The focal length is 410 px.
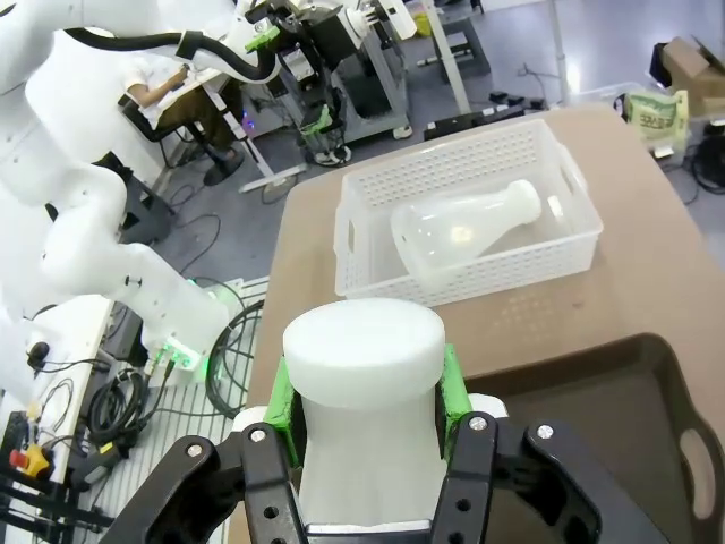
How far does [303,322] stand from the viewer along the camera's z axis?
0.142 meters

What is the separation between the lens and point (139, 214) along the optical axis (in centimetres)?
244.0

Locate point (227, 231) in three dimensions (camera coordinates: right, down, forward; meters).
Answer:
(-0.807, -0.304, 2.323)

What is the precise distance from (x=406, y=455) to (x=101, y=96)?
363.7 cm

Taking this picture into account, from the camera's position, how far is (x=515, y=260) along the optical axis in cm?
39.9

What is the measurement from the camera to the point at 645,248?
0.394 m

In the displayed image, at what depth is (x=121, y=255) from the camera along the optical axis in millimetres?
575

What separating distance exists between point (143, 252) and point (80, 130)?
8.917 ft

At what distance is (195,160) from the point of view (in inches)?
126.94

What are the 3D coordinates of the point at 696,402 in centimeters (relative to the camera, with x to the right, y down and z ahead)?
(31.1, 11.2, 28.1)

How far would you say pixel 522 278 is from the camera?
427 mm

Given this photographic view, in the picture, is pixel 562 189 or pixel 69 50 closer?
pixel 562 189

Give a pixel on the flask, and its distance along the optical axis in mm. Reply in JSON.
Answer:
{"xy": [463, 232], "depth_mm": 424}

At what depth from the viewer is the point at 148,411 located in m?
0.690

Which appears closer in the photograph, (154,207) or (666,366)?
(666,366)

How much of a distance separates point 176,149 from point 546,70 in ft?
10.320

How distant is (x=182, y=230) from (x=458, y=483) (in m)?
2.808

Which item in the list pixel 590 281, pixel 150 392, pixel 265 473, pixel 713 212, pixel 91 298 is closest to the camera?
pixel 265 473
